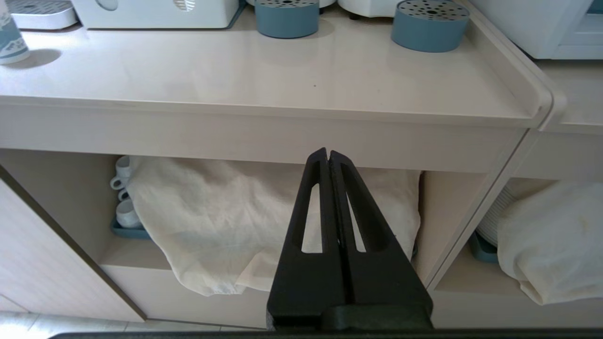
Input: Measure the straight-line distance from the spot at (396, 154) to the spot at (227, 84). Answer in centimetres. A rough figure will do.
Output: 26 centimetres
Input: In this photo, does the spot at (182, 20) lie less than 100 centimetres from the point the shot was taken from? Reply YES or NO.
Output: YES
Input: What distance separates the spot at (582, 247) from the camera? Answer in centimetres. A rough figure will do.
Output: 67 centimetres
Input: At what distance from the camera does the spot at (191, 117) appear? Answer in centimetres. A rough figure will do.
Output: 41 centimetres
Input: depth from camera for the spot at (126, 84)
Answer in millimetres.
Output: 432 millimetres
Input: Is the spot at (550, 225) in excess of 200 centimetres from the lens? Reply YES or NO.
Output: NO
